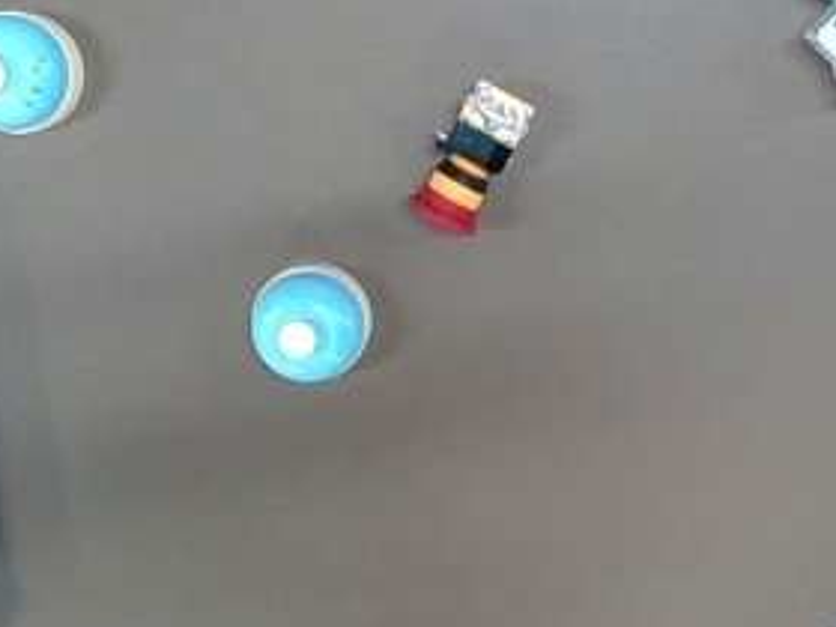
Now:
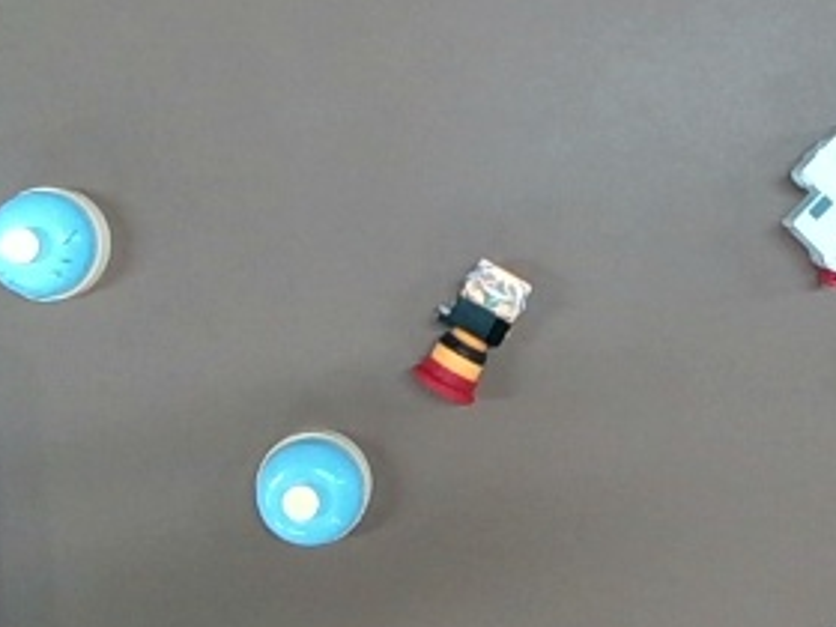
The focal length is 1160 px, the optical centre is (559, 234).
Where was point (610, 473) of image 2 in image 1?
[620, 303]
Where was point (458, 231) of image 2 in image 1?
[454, 50]
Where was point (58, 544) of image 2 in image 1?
[52, 384]
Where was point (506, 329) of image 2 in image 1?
[507, 155]
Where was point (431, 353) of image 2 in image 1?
[429, 182]
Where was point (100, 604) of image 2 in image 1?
[98, 441]
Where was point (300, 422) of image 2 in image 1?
[293, 256]
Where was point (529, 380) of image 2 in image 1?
[534, 208]
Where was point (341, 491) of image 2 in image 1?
[340, 326]
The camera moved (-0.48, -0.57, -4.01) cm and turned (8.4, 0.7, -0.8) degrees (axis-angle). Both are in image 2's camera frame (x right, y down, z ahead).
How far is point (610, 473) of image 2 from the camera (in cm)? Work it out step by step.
Match in image 1: (620, 303)
Lens distortion: small
Corrected for the turn = (620, 303) rotated by (-8.4, -0.7, 0.8) degrees = (605, 477)
Disparity in x = 605 − 610 = -5 px, too small to triangulate
Depth ≈ 66.1 cm
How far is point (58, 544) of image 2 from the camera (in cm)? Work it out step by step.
Match in image 1: (52, 384)
Lens distortion: small
Corrected for the turn = (52, 384) rotated by (-8.4, -0.7, 0.8) degrees = (16, 555)
Disparity in x = 16 − 58 = -42 px
Pixels from centre = 16 − 559 = -543 px
Depth = (focal length × move right − pixels from centre × move ahead) / disparity = (1160 × (-0.48) − (-543) × (-4.01)) / (-42) = (-556.8 − 2177.43) / (-42) = -2734.23 / (-42) = 65.1 cm
